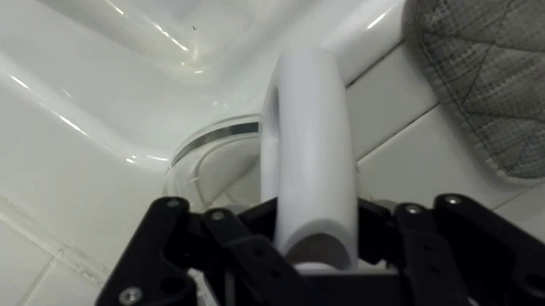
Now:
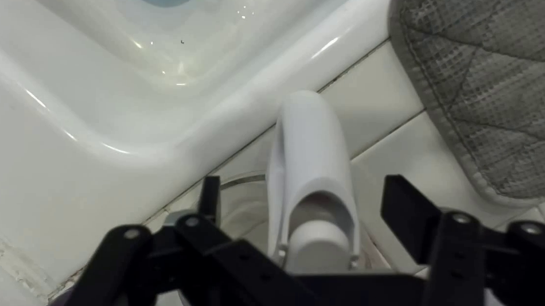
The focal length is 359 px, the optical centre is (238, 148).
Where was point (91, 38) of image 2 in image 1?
[106, 36]
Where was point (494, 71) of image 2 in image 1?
[507, 66]
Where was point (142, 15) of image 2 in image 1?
[152, 5]
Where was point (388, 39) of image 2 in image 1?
[402, 42]
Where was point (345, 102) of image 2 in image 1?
[361, 103]
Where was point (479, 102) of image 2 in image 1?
[492, 96]
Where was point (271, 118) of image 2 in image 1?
hidden
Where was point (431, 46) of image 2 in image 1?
[445, 47]
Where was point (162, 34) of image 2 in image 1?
[173, 23]
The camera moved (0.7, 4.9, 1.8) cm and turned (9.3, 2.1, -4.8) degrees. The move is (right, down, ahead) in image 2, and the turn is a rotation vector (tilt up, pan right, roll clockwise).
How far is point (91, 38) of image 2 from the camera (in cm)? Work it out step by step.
In image 1: (106, 36)
Lens distortion: small
Corrected for the turn = (106, 36) rotated by (-9.3, -2.1, 4.8) degrees = (104, 85)
Disparity in y = 85 - 38 = 47 px
Pixels from centre = 85 - 148 = -63 px
Depth = (focal length * move down - pixels from centre * move ahead) / disparity = (359 * 4.9 - (-63) * 1.8) / 47 = (1759.1 - (-113.4)) / 47 = 1872.5 / 47 = 39.8 cm
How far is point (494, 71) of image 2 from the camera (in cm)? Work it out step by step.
In image 1: (507, 66)
Lens distortion: small
Corrected for the turn = (507, 66) rotated by (-9.3, -2.1, 4.8) degrees = (486, 148)
Disparity in y = 148 - 71 = 77 px
Pixels from centre = 148 - 148 = 0 px
Depth = (focal length * move down - pixels from centre * move ahead) / disparity = (359 * 4.9 - 0 * 1.8) / 77 = (1759.1 - 0) / 77 = 1759.1 / 77 = 22.8 cm
